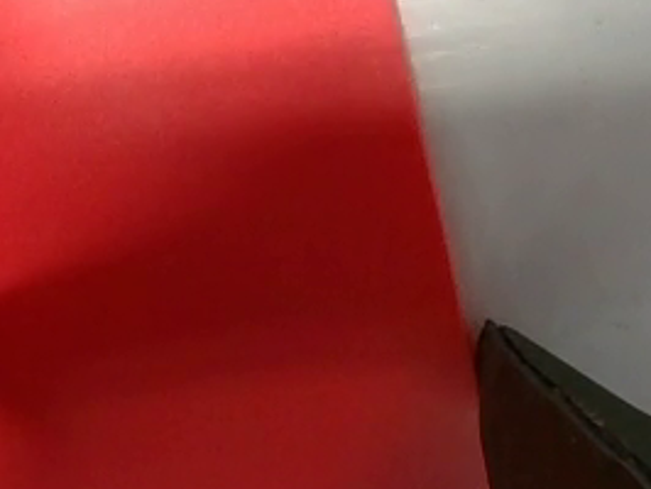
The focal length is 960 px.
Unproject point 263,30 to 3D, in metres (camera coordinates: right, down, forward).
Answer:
(-0.009, -0.029, 0.130)

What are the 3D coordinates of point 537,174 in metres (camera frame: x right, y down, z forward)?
(0.029, -0.010, 0.136)

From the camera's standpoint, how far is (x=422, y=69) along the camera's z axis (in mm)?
132

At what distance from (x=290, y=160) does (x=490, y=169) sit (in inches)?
1.11

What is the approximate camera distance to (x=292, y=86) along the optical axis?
5.20 inches

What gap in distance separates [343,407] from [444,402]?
0.050 ft

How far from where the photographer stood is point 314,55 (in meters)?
0.130

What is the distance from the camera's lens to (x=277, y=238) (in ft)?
0.459

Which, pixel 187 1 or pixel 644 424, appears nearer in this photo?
pixel 644 424

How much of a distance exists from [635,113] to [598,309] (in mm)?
30

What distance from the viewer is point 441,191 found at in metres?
0.139

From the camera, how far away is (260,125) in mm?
134

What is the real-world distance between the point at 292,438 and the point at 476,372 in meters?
0.030

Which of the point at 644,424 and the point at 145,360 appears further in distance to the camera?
the point at 145,360

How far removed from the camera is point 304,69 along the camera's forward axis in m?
0.131

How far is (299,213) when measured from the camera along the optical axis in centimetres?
13.9

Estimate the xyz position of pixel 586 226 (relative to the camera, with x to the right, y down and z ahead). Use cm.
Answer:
(3.6, -0.3, 13.7)

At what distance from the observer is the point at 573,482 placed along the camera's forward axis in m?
0.105

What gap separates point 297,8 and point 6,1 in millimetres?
41

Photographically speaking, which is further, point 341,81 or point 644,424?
point 341,81
